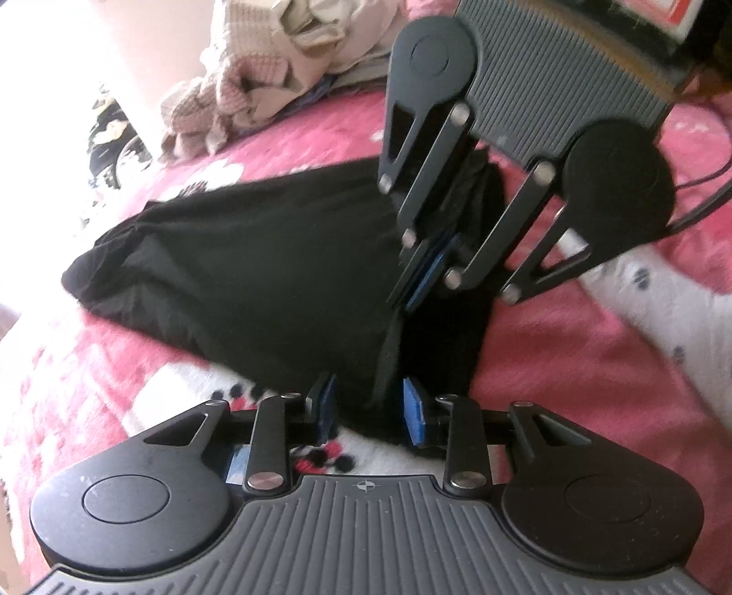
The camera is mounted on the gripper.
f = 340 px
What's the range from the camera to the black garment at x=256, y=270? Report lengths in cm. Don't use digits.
Twenty-six centimetres
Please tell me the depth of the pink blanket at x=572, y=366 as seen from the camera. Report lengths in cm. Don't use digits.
Sixteen centimetres
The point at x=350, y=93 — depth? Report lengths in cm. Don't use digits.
Fifty-three centimetres
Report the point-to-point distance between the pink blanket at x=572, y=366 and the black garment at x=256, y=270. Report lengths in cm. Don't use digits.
Twenty-three centimetres
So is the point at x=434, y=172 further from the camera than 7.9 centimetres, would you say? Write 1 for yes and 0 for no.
1
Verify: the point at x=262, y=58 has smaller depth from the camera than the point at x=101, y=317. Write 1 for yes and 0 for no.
0
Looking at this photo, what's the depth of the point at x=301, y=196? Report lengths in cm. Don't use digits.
Thirty-one centimetres
